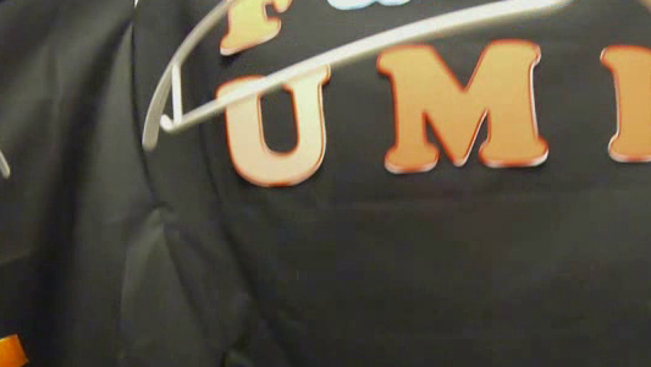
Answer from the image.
Q: Which of the spot at (183, 175) and the spot at (557, 132) is the camera farther from?
A: The spot at (183, 175).
Q: i need the depth for the spot at (270, 104)
Report lengths in cm.
A: 99 centimeters.
Q: what depth is the spot at (225, 201) at
Report lengths in cm.
A: 109 centimeters.
Q: Between the spot at (348, 300) and the spot at (481, 214), which is at greater depth?
A: The spot at (348, 300).
Q: For this image, determine the depth of the spot at (613, 119). Report lengths in cm.
A: 69 centimeters.
